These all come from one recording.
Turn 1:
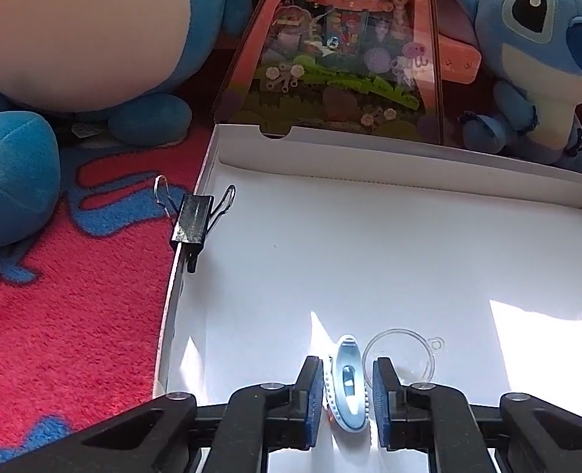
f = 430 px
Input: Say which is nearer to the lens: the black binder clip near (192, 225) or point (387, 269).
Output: The black binder clip near (192, 225).
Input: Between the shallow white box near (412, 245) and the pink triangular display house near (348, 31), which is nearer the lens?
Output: The shallow white box.
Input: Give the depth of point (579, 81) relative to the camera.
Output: 27cm.
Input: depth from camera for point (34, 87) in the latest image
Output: 23cm.
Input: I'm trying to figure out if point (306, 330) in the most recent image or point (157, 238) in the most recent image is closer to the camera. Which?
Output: Point (306, 330) in the most recent image.
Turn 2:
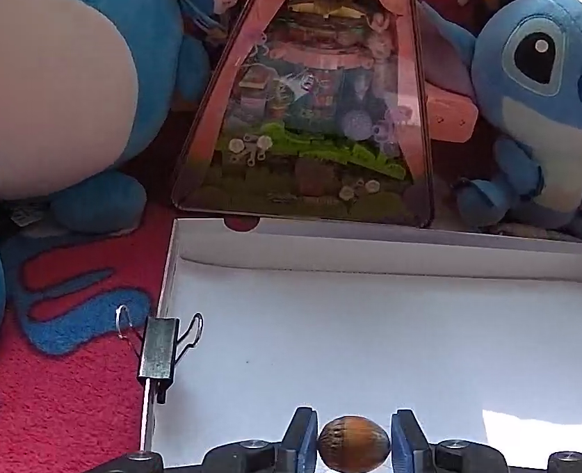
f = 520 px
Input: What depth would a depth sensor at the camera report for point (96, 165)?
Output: 29cm.
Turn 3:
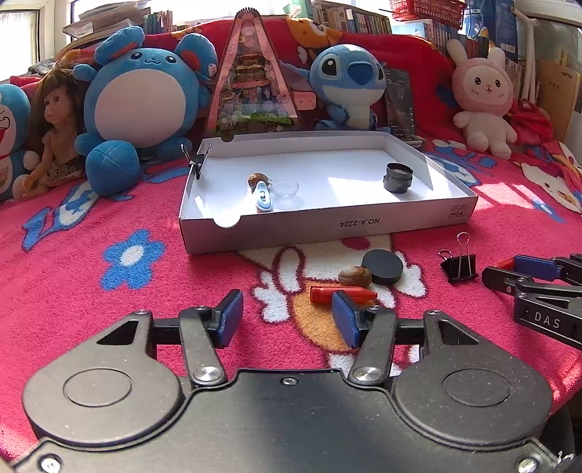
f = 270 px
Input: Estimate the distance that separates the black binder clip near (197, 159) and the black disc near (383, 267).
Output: 23cm.
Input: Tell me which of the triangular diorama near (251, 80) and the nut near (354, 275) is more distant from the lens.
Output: The triangular diorama.
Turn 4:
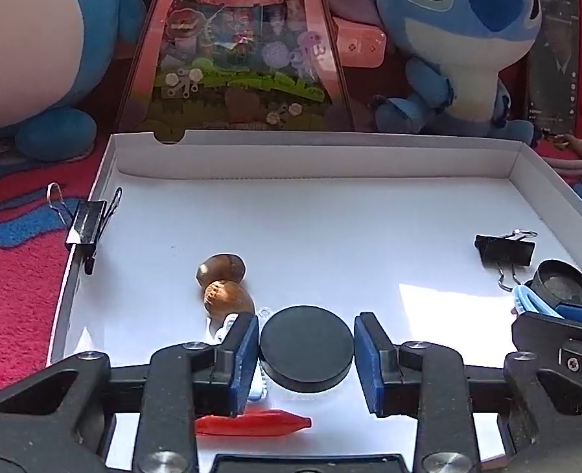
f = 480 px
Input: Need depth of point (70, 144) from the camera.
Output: 31cm.
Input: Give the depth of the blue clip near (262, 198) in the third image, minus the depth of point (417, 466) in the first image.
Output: 12cm.
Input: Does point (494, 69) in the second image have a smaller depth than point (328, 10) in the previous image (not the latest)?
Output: Yes.
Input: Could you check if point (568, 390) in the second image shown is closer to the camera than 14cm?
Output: No.
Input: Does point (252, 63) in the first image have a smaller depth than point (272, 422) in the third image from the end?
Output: No.
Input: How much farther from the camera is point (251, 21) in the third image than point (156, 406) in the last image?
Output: 25cm.
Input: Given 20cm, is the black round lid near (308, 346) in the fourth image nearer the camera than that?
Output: Yes.
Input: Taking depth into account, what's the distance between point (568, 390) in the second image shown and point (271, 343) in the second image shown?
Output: 17cm.
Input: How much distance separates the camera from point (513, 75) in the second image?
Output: 31cm.
